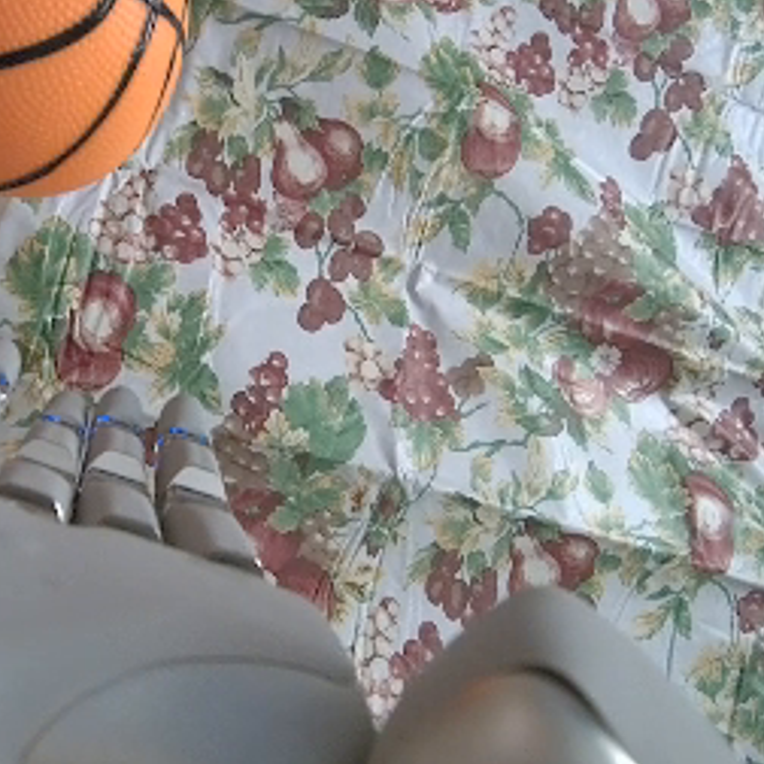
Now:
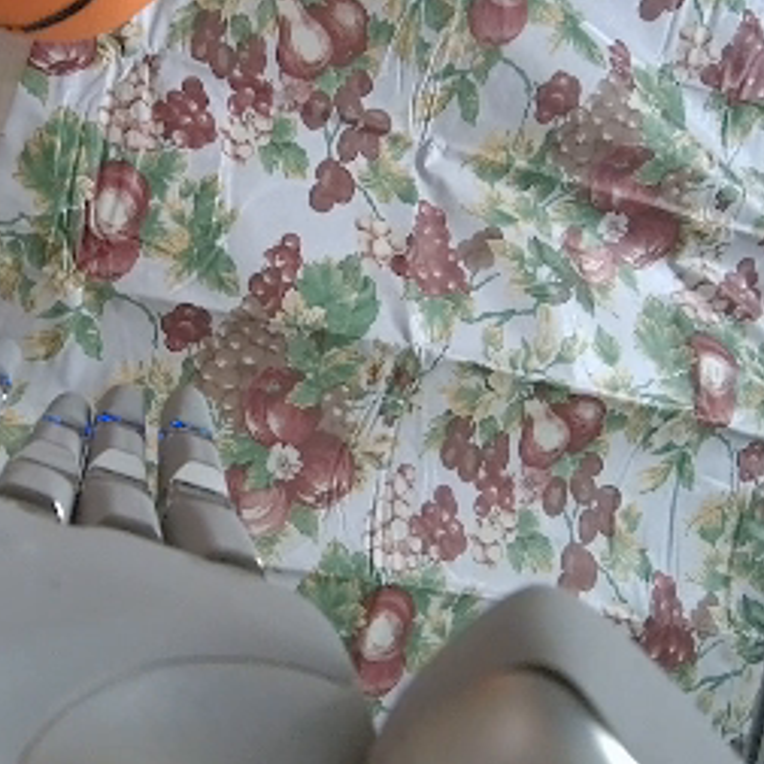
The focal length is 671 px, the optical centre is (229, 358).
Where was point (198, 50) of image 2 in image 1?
[194, 167]
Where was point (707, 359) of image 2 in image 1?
[703, 500]
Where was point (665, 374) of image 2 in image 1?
[660, 515]
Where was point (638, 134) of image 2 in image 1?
[629, 271]
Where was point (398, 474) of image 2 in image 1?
[380, 608]
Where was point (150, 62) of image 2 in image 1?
[146, 176]
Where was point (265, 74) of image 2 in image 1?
[259, 193]
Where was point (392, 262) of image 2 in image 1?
[380, 385]
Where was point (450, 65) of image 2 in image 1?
[442, 194]
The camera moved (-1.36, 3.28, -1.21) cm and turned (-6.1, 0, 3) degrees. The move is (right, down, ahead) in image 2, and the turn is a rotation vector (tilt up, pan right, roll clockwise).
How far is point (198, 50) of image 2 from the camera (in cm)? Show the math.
Same point in image 1: (194, 167)
Lens distortion: small, but non-square pixels can throw off triangulation
Depth by eye ≈ 59.5 cm
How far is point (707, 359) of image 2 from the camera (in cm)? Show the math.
Same point in image 1: (703, 500)
Lens distortion: small, but non-square pixels can throw off triangulation
Depth by eye ≈ 67.1 cm
